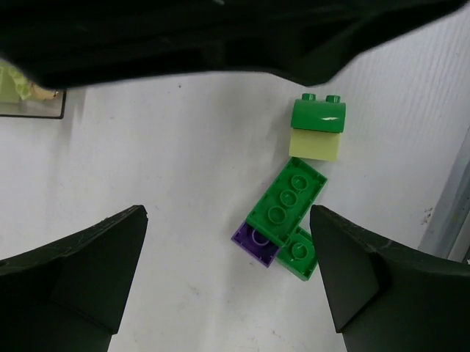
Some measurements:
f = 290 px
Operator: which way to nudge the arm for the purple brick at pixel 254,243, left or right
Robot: right
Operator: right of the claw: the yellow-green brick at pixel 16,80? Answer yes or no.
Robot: no
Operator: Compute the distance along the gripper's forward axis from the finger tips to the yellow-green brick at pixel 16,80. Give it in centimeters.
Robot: Estimated 15.2 centimeters.
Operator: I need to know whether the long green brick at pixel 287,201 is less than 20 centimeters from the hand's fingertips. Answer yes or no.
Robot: yes
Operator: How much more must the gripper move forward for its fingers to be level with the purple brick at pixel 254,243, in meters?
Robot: Looks like 0.009 meters.
